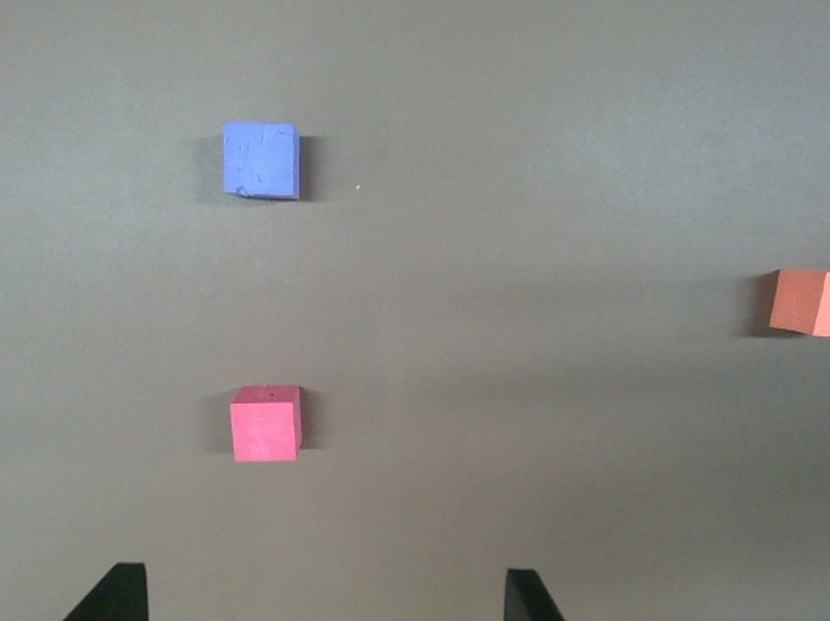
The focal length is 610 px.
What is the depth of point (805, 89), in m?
0.570
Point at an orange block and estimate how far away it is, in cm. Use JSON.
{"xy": [815, 302], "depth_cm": 56.2}
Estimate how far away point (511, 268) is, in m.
0.605
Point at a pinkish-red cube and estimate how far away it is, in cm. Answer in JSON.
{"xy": [267, 424], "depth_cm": 57.9}
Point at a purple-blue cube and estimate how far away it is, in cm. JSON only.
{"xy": [262, 160], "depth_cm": 52.2}
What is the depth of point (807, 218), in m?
0.598
